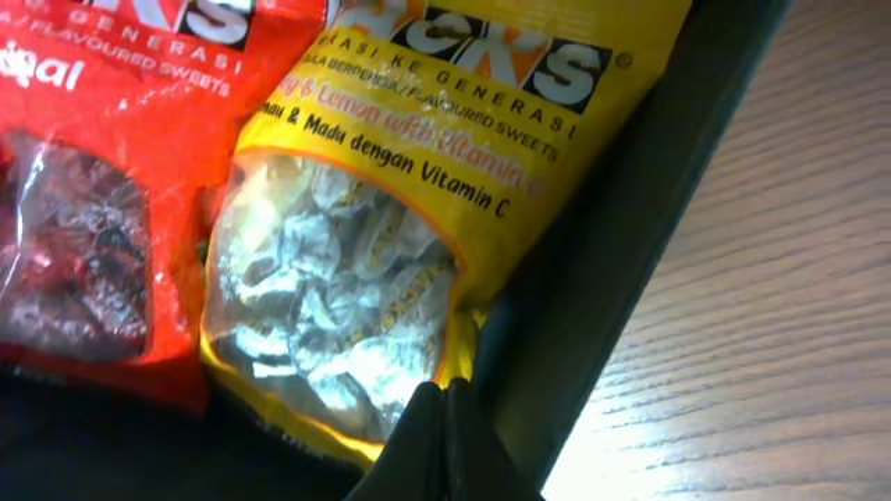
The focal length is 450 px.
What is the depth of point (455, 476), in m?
0.06
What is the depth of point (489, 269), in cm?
10.4
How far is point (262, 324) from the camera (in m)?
0.11
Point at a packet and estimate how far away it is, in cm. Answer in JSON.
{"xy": [422, 139], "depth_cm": 10.4}
